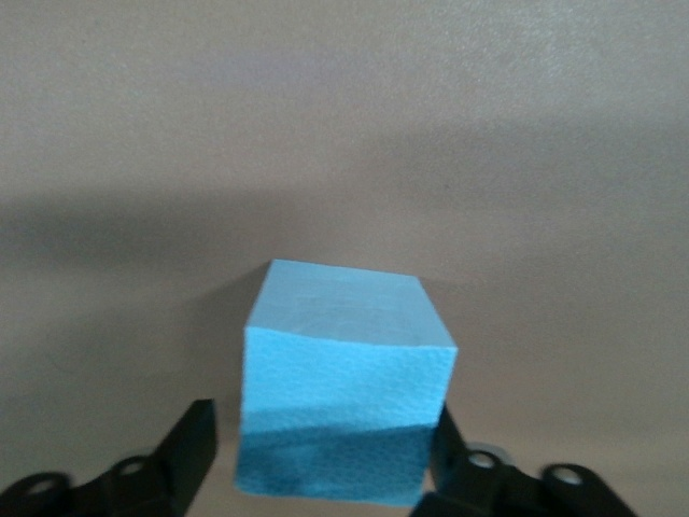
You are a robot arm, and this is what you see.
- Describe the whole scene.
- A light blue block with a textured front face rests on a plain beige-grey surface. Black gripper fingers with metal screws reach in from the bottom on either side of it. Soft shadows fall across the surface and the lower part of the block.
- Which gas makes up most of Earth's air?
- Nitrogen
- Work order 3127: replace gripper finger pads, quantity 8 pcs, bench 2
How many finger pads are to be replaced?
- The work order calls for 8 pcs.
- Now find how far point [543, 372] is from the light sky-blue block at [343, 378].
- Roughly 11.8 cm in a straight line.
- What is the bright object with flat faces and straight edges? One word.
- Block
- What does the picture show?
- A light blue block sits on a plain beige-grey surface between two black gripper fingers.
